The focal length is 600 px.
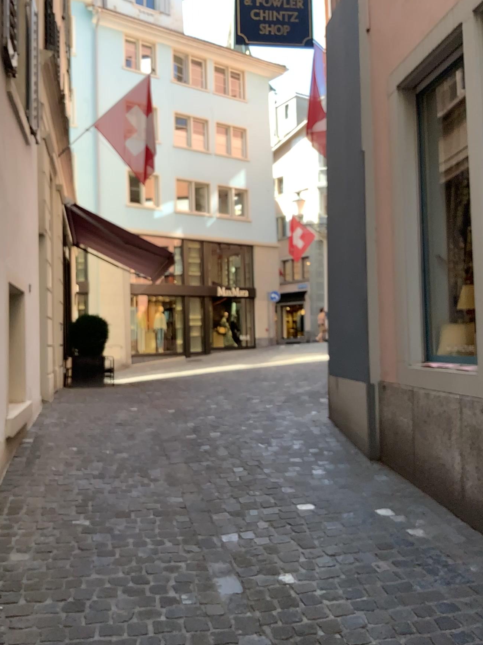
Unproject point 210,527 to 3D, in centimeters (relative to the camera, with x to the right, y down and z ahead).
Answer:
(-18, 117, 346)

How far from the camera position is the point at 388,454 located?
454 centimetres

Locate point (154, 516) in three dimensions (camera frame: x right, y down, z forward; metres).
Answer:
(-0.52, 1.15, 3.60)

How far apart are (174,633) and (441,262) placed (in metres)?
2.93

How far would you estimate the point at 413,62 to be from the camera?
13.2 ft

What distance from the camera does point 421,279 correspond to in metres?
4.31

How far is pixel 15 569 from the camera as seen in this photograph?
291cm

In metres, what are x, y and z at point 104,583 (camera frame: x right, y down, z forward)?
(-0.63, 1.21, 2.81)

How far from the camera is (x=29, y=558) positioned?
303 centimetres

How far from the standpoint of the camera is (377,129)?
4.86 metres

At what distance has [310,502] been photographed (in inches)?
150

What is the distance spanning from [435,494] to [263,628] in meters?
1.76

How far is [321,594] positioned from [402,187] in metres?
2.94

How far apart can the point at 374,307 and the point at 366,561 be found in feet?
7.56

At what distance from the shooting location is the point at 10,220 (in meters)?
4.62

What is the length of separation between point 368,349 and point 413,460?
1065mm

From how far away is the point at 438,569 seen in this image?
2907mm

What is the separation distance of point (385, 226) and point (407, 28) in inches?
55.3
